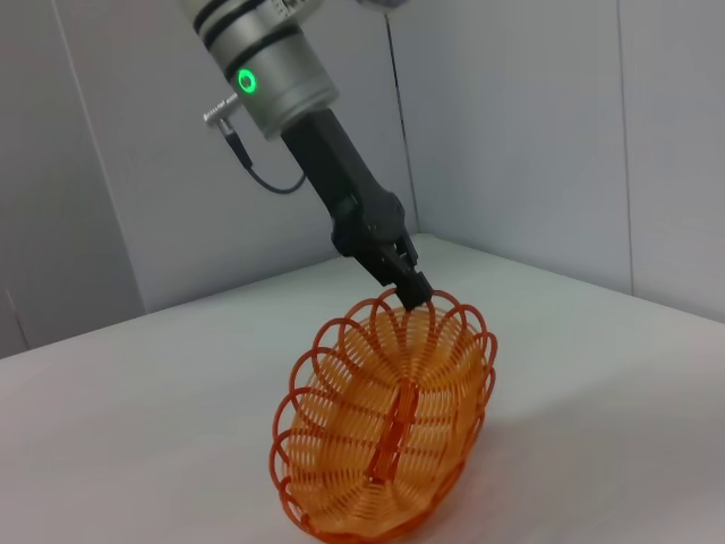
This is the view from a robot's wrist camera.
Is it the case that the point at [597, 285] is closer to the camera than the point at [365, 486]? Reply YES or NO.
NO
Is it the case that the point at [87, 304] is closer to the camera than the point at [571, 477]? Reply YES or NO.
NO
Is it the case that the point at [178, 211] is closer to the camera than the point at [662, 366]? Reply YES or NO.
NO
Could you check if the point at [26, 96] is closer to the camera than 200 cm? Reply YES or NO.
YES
